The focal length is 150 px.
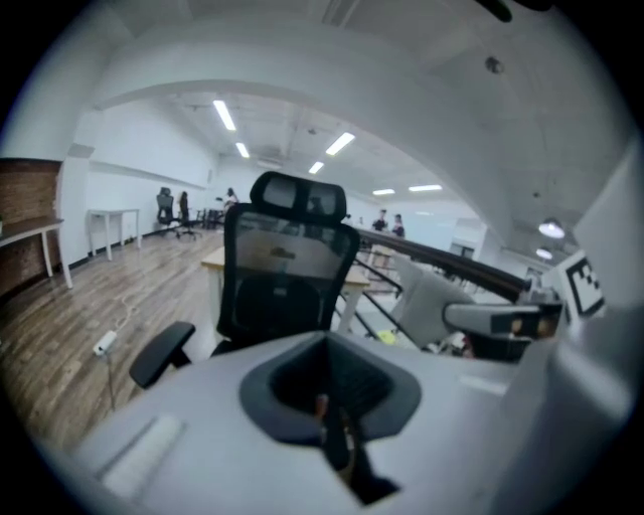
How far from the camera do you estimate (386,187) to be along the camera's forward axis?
5223 millimetres

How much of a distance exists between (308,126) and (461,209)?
5.129 m

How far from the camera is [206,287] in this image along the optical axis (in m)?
1.494

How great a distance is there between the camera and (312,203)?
543mm

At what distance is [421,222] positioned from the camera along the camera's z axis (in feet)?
15.512

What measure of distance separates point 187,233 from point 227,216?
166.42 inches

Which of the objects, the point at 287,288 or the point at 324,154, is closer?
the point at 287,288

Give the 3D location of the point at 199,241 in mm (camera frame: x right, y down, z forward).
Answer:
(-2838, -370, 2891)

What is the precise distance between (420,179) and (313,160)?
3.827 metres

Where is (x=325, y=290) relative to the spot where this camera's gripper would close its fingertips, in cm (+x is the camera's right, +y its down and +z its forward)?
(0.0, 6.9, 45.3)

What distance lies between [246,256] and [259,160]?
6265mm

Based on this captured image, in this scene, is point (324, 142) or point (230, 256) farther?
point (324, 142)

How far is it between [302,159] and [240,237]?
5975 mm

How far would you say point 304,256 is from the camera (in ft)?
1.804

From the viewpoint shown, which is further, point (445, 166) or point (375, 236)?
point (445, 166)

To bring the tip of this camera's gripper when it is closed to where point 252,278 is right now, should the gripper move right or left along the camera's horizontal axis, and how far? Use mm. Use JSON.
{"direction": "left", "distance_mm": 264}

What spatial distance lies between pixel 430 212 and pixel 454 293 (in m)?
5.854

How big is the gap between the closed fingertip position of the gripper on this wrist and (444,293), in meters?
0.135

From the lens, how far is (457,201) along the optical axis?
3.842 metres

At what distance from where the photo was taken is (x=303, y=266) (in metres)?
0.548

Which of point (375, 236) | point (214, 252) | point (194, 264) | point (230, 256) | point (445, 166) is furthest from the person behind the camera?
point (194, 264)

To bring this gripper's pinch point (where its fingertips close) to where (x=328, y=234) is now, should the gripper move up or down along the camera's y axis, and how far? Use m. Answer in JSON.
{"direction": "up", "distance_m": 0.141}

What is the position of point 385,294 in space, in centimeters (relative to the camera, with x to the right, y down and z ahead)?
(102.8, 59.7, 233.9)

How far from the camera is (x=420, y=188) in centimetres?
419.3

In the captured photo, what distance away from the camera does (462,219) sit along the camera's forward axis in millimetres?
3771

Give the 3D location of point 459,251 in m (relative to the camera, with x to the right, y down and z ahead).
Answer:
(4.450, -0.198, 3.952)

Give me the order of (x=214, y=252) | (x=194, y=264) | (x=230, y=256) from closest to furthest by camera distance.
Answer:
(x=230, y=256) → (x=214, y=252) → (x=194, y=264)
